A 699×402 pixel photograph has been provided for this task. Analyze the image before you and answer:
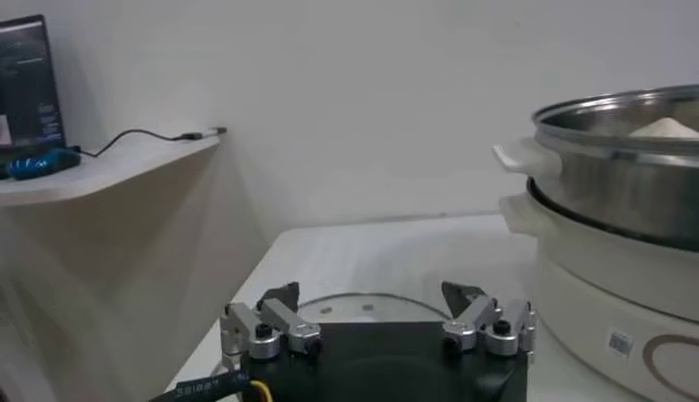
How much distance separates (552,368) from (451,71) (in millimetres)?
479

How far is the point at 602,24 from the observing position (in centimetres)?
55.9

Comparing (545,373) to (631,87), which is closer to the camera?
(545,373)

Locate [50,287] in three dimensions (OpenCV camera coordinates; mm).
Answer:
(-788, 217, 925)

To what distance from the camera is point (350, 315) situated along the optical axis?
43.1 centimetres

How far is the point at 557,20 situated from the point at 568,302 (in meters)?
0.474

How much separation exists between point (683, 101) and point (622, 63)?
210 millimetres

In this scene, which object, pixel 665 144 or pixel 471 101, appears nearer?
pixel 665 144

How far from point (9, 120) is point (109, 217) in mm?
266

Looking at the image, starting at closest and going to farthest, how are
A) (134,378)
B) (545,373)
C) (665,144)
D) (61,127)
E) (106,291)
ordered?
(665,144) → (545,373) → (61,127) → (106,291) → (134,378)

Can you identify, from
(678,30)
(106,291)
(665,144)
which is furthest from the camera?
(106,291)

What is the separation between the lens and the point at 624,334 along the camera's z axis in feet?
0.899

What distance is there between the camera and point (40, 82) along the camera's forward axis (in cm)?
71.6

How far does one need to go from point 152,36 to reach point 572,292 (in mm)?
802

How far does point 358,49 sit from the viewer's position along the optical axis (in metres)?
0.633

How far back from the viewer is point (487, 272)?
19.75 inches

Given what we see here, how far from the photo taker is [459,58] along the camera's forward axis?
61.0cm

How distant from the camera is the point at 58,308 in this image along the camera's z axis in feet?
3.095

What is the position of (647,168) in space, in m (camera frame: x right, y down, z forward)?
(0.190, -0.023, 0.229)

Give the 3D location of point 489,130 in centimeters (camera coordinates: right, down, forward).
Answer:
(24.4, -13.2, 63.9)

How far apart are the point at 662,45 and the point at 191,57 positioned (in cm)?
80.6

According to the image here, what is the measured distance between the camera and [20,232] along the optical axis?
2.899 ft

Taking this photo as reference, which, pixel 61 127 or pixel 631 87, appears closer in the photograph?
pixel 631 87
